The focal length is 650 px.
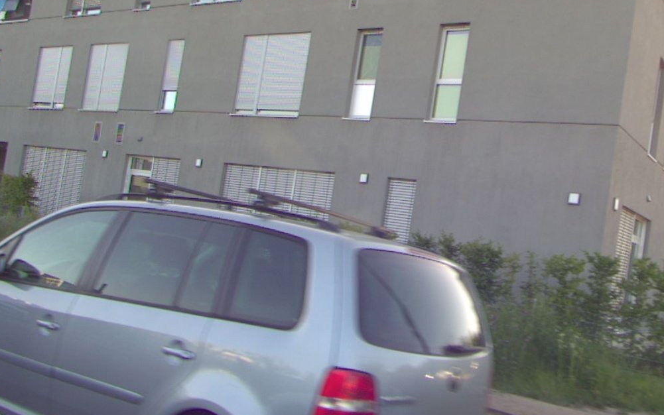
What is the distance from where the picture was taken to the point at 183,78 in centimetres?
2312

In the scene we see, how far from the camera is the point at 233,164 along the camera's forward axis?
2100cm

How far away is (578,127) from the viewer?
46.1ft

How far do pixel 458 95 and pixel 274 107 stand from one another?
246 inches

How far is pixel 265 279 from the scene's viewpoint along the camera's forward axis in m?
3.23

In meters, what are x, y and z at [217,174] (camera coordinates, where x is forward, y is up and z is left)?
(21.43, 0.99, 3.48)

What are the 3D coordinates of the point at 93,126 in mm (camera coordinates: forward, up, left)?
(26121, 2873, 8653)

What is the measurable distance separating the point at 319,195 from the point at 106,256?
1496 cm

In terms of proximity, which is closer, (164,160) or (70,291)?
(70,291)

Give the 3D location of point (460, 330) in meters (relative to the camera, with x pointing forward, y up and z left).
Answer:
(3.40, -0.63, -0.68)

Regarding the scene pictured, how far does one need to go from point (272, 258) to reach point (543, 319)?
246 inches

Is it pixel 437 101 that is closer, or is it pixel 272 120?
pixel 437 101

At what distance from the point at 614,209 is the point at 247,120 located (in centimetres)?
1159

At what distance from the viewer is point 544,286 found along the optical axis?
11.4 meters

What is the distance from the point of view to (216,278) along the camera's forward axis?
10.3ft

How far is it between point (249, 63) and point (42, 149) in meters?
11.6

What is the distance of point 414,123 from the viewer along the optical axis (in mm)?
16867

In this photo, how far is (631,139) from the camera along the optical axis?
1435 cm

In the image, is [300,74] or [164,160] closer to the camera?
[300,74]

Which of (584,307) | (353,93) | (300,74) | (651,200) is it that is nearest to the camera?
(584,307)

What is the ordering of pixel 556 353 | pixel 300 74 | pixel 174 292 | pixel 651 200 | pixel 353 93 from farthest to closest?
1. pixel 300 74
2. pixel 353 93
3. pixel 651 200
4. pixel 556 353
5. pixel 174 292

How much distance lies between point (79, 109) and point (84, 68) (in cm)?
151

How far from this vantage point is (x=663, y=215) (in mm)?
17446
